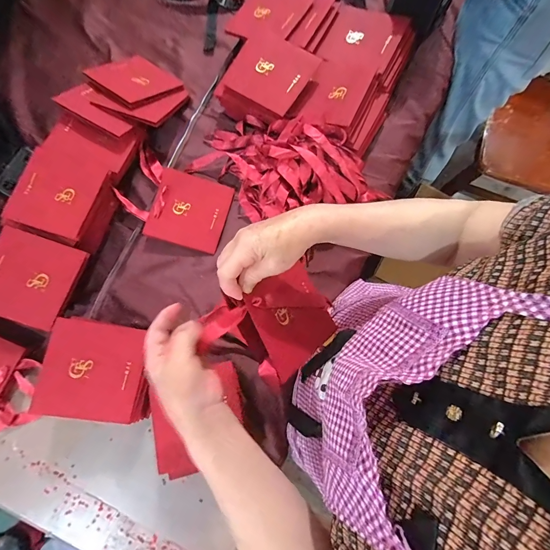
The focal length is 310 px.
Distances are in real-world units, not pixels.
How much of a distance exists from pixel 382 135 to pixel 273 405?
22.59 inches

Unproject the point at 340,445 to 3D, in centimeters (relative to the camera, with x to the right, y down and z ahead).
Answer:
(5.2, 13.5, 24.7)

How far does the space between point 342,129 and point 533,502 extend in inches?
22.07

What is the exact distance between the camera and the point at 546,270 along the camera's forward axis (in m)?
0.221

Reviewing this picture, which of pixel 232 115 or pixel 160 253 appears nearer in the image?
pixel 160 253

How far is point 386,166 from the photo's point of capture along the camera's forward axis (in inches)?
25.31

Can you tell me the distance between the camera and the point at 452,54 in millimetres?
691

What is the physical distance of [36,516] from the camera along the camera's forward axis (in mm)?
503

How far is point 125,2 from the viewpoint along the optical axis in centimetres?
73.7

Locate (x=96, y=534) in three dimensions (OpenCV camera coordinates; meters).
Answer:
(-0.286, 0.416, 0.497)

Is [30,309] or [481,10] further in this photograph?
[481,10]

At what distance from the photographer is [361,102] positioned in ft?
2.105

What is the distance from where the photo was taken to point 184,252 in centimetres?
59.1

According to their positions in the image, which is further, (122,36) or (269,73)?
(122,36)

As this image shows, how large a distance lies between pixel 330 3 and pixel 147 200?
1.821 ft

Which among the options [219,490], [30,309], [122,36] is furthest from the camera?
[122,36]

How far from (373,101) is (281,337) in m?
0.533

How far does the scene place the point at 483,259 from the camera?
28.8 centimetres

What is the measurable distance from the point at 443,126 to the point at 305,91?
1.553 ft

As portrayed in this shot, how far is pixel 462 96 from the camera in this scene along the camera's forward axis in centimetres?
73.0

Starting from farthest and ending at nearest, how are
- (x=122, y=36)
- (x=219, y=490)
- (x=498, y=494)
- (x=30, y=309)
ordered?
(x=122, y=36) > (x=30, y=309) > (x=219, y=490) > (x=498, y=494)

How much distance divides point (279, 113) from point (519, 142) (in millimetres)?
973

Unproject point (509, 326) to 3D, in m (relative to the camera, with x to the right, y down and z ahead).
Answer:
(0.159, 0.035, 0.211)
